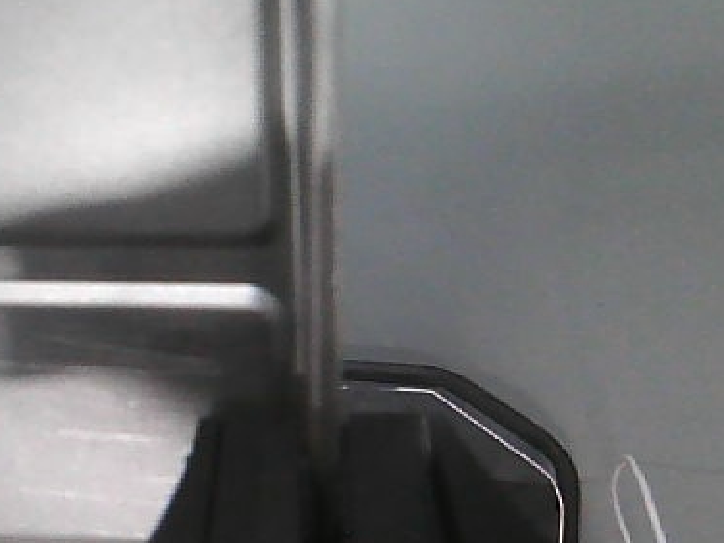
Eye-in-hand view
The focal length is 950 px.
Of the pair point (133, 135) and point (253, 468), the one farther out is point (133, 135).
In camera coordinates, point (422, 463) has a depth of 11 centimeters.
The estimated depth of point (206, 58) from the camera is 13 centimeters.
The distance between the lens and point (705, 241) is 93 centimeters.
Seen from the camera, point (601, 515) lies at a depth of 125 centimeters.
distance from point (133, 135) to point (705, 241) is roughly 88 centimeters
In camera coordinates, point (484, 56) has a depth of 95 centimeters.
